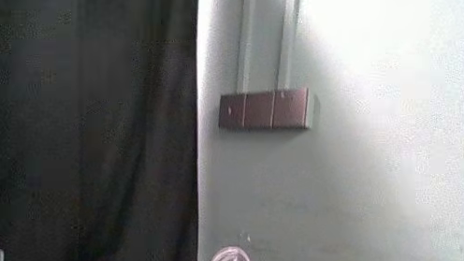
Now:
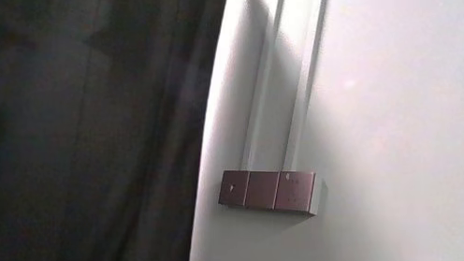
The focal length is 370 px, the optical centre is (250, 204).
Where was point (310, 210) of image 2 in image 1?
[305, 125]
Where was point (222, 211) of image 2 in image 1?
[223, 134]
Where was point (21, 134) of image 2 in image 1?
[28, 72]
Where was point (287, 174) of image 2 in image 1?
[282, 92]
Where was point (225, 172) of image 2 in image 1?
[222, 97]
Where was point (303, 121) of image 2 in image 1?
[293, 39]
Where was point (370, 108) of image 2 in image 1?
[357, 20]
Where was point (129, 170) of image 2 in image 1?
[131, 101]
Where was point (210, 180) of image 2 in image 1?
[209, 105]
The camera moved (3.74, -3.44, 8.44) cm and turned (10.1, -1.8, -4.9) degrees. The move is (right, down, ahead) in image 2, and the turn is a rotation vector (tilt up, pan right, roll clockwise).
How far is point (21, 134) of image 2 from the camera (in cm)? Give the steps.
Match in image 1: (28, 72)
Lens distortion: small
Corrected for the turn = (28, 72) rotated by (-10.1, 1.8, 4.9) degrees = (62, 127)
Shift in x = 62 - 21 = 41 px
Pixels from centre = 62 - 250 = -188 px
Depth = (focal length * move right - pixels from centre * move ahead) / shift = (370 * 3.74 - (-188) * 8.44) / 41 = (1383.8 - (-1586.72)) / 41 = 2970.52 / 41 = 72.5 cm
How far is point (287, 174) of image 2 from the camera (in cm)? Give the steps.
Match in image 1: (282, 92)
Lens distortion: small
Corrected for the turn = (282, 92) rotated by (-10.1, 1.8, 4.9) degrees = (299, 163)
Shift in x = 299 - 287 = 12 px
Pixels from centre = 299 - 250 = 49 px
Depth = (focal length * move right - pixels from centre * move ahead) / shift = (370 * 3.74 - 49 * 8.44) / 12 = (1383.8 - 413.56) / 12 = 970.24 / 12 = 80.9 cm
